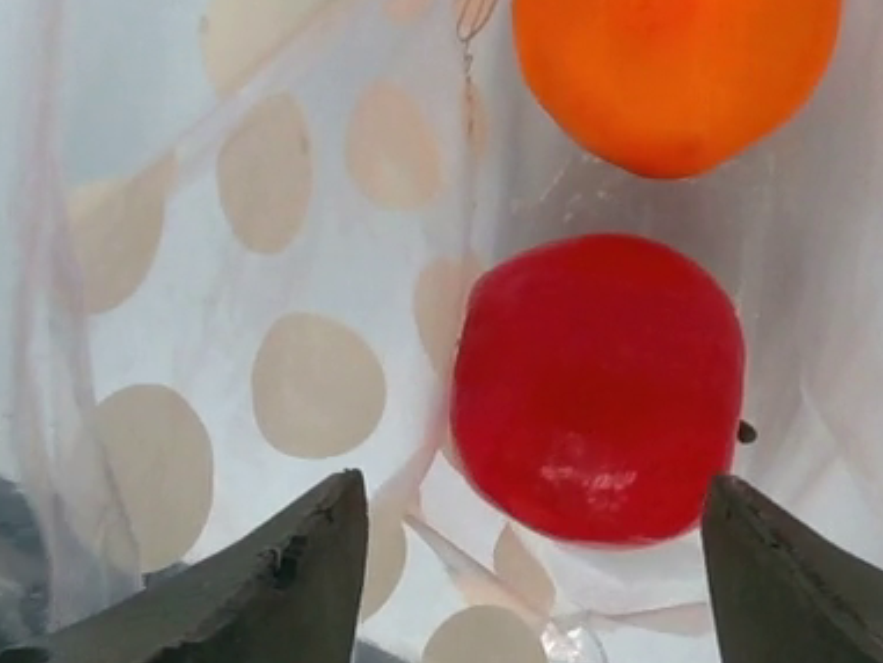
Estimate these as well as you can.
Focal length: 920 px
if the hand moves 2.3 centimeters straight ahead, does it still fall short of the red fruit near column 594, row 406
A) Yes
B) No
A

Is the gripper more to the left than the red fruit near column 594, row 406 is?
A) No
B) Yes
B

